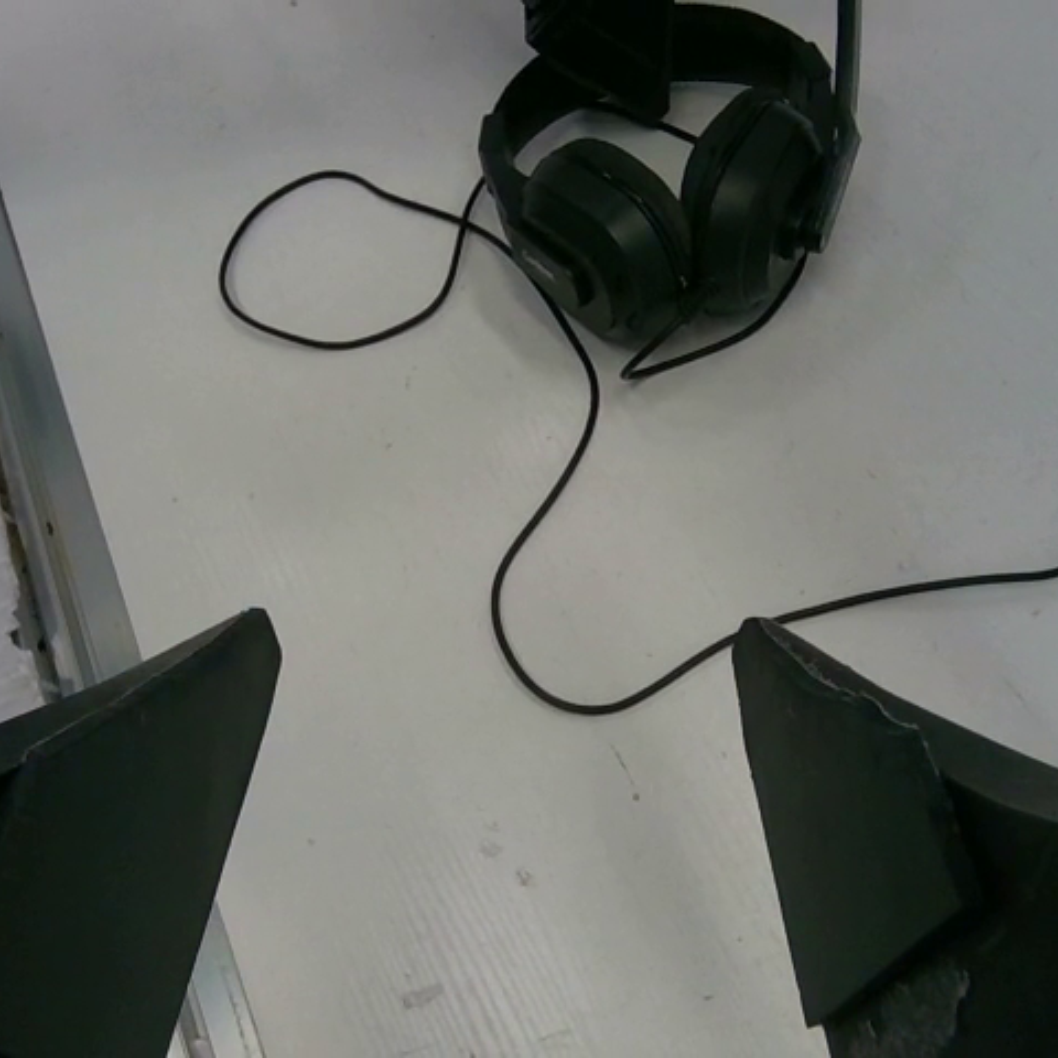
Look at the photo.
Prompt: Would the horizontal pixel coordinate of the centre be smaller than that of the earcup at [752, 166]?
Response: Yes.

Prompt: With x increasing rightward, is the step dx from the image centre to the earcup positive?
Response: Yes.

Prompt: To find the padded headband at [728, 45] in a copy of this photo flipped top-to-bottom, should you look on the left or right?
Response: Right.

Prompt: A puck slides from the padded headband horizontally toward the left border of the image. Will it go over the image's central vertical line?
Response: Yes.

